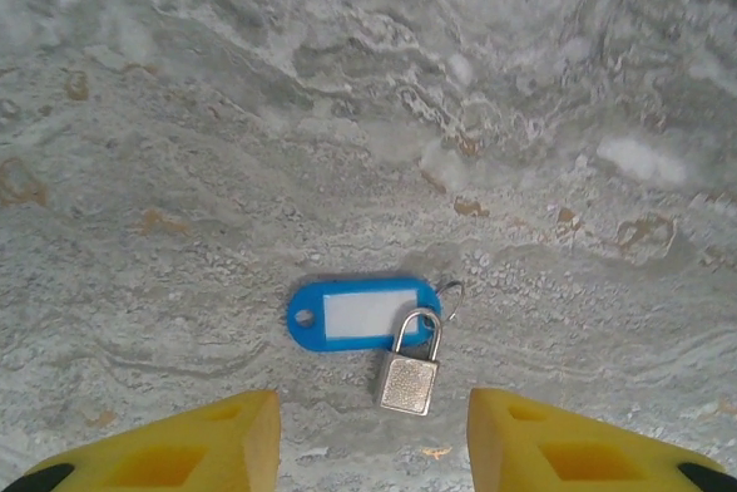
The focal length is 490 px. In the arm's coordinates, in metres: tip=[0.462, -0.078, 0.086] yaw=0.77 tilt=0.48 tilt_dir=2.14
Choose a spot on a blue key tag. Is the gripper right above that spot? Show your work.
Blue key tag: at (362, 313)
Where the gripper would land: (352, 350)
Offset right in the picture ≈ 0.003 m
Offset up in the picture ≈ 0.011 m
Picture right, in the arm's axes = (cos(yaw), sin(yaw)) = (cos(0.77), sin(0.77)) = (0.718, 0.696)
Picture up, in the arm's axes = (-sin(yaw), cos(yaw)) = (-0.696, 0.718)
Move = offset right · picture right + offset up · picture up = 0.003 · (0.718, 0.696) + 0.011 · (-0.696, 0.718) = (-0.006, 0.010) m
Target = tip + move = (0.462, -0.078) + (-0.006, 0.010) = (0.456, -0.068) m
Length of the move = √((-0.006)² + 0.010²) = 0.012 m
Lined up (within 0.02 m)? 0.012 < 0.02, so yes
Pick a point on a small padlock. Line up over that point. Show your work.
Small padlock: at (410, 373)
Where the gripper would land: (352, 350)
Offset right in the picture ≈ 0.017 m
Offset up in the picture ≈ -0.007 m
Picture right, in the arm's axes = (cos(yaw), sin(yaw)) = (cos(0.77), sin(0.77)) = (0.718, 0.696)
Picture up, in the arm's axes = (-sin(yaw), cos(yaw)) = (-0.696, 0.718)
Move = offset right · picture right + offset up · picture up = 0.017 · (0.718, 0.696) + (-0.007) · (-0.696, 0.718) = (0.017, 0.007) m
Target = tip + move = (0.462, -0.078) + (0.017, 0.007) = (0.479, -0.071) m
Length of the move = √(0.017² + 0.007²) = 0.018 m
Lined up already (within 0.02 m)? 0.018 < 0.02, so yes
